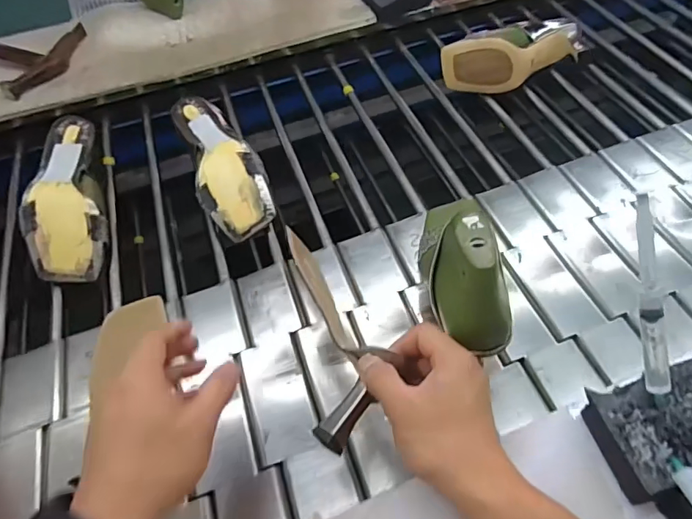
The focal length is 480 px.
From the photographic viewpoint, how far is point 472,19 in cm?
89.6

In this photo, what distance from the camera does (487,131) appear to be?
3.316ft

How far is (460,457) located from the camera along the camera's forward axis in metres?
0.310

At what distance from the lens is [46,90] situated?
803 mm

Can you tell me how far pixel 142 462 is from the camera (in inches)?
12.18

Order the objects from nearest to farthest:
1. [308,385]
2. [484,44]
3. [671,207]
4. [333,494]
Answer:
[333,494] < [308,385] < [671,207] < [484,44]

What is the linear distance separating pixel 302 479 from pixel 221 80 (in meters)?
0.660

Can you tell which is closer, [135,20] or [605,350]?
[605,350]

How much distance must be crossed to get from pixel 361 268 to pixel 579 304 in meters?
0.247

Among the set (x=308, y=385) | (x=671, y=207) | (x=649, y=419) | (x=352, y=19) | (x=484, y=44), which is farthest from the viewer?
(x=352, y=19)

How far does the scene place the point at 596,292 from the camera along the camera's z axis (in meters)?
0.504

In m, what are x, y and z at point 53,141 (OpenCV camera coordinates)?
(-0.384, -0.156, 0.670)

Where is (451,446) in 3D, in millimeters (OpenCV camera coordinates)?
(71, 125, 315)

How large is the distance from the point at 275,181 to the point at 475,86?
17.06 inches

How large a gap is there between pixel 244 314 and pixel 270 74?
47.5 centimetres

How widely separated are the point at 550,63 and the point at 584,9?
0.958ft

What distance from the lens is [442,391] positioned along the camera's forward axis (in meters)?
0.335

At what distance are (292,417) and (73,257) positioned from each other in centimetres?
34.1

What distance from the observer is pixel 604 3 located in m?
0.939

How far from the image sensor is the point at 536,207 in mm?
592

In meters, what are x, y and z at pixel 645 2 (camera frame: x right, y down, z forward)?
(0.611, -0.524, 0.924)

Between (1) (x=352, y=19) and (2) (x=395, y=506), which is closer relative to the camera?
(2) (x=395, y=506)

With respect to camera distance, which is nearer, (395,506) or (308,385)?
(395,506)
